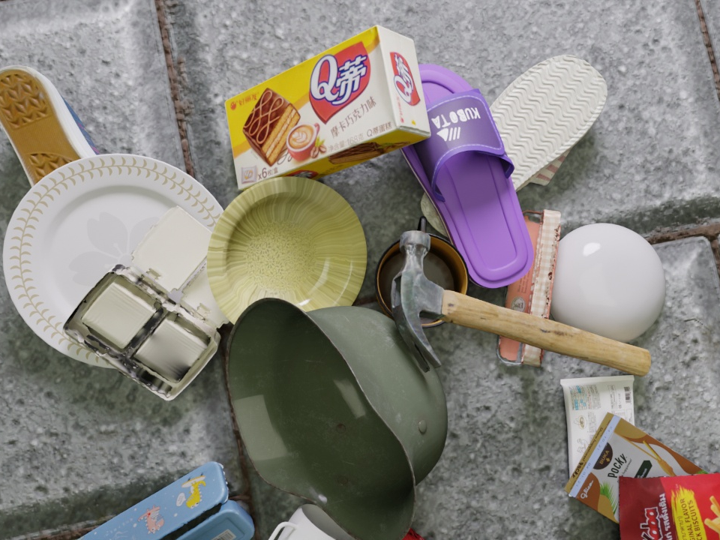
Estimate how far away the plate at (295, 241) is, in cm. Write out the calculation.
Edges: (208, 249), (366, 249)
Physical span across the view ≈ 17.9 cm
Span in the image = 366 - 208 = 158 px
Focal length ≈ 690 px
Depth = focal length · physical span / span in the image = 690 · 17.9 / 158 = 78.2 cm
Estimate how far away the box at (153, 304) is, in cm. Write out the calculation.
Edges: (211, 230), (108, 362)
Physical span across the view ≈ 18.4 cm
Span in the image = √((211 - 108)² + (362 - 230)²) = 167 px
Depth = focal length · physical span / span in the image = 690 · 18.4 / 167 = 76.0 cm
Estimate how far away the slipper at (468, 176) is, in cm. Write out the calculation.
Edges: (418, 66), (511, 283)
Physical span across the view ≈ 25.5 cm
Span in the image = √((511 - 418)² + (283 - 66)²) = 236 px
Depth = focal length · physical span / span in the image = 690 · 25.5 / 236 = 74.6 cm
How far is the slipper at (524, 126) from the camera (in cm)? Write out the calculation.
Edges: (580, 58), (444, 235)
Physical span across the view ≈ 26.6 cm
Span in the image = √((580 - 444)² + (235 - 58)²) = 223 px
Depth = focal length · physical span / span in the image = 690 · 26.6 / 223 = 82.3 cm
